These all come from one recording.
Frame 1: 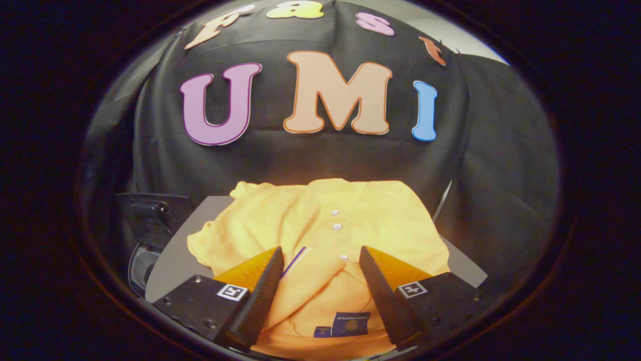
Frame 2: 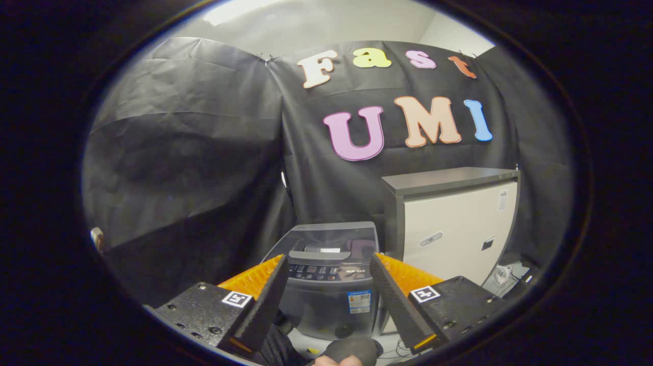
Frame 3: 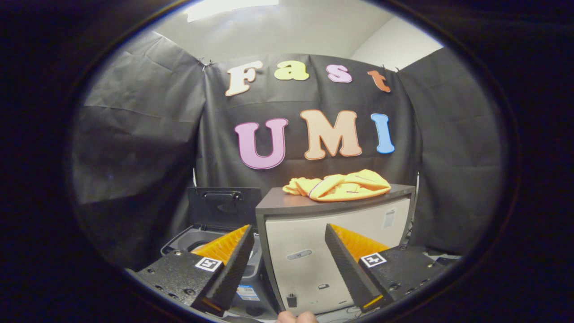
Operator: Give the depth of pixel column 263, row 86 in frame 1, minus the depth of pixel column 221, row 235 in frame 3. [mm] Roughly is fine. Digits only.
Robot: -163
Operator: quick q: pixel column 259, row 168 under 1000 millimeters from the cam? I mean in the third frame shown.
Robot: yes
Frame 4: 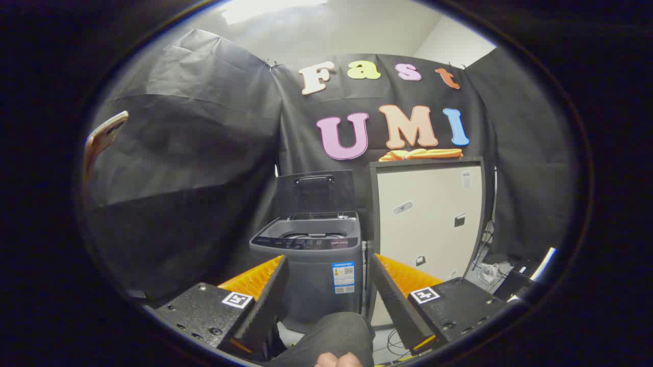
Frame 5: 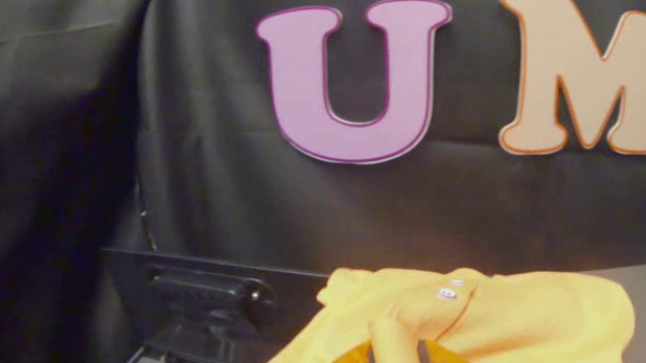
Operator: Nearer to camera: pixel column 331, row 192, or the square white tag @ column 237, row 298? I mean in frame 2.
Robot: square white tag @ column 237, row 298
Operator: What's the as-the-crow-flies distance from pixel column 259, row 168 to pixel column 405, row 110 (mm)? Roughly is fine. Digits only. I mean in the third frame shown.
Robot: 1164
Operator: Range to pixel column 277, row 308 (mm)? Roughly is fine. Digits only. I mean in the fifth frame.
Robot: 385
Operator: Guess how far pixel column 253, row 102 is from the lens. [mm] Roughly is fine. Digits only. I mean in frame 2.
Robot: 623
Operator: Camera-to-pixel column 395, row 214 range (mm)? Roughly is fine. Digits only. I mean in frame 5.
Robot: 562
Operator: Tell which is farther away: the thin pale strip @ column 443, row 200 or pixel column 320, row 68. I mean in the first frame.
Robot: thin pale strip @ column 443, row 200
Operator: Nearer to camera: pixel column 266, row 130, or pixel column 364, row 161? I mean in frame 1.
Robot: pixel column 266, row 130
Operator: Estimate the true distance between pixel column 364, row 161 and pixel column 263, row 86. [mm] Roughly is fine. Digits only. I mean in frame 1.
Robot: 418
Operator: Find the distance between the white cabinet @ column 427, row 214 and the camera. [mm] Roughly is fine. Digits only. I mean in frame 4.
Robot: 400
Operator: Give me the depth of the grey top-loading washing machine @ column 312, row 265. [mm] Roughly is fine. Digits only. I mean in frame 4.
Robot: 455
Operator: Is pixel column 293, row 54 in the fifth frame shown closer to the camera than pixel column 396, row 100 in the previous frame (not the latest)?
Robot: yes
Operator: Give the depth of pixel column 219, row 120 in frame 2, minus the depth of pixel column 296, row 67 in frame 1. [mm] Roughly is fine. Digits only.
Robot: 128
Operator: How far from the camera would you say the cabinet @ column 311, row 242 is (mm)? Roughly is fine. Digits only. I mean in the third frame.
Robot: 266
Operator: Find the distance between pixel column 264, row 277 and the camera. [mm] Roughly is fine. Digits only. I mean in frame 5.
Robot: 377
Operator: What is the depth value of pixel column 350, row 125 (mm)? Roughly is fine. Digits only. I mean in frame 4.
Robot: 905
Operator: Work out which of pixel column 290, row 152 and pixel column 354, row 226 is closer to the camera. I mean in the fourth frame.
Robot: pixel column 354, row 226
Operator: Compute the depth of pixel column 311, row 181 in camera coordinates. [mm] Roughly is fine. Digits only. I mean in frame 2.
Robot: 893
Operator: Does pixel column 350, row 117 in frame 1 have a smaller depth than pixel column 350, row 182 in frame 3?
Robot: no
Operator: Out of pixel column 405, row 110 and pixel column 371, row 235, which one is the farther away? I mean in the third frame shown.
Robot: pixel column 405, row 110
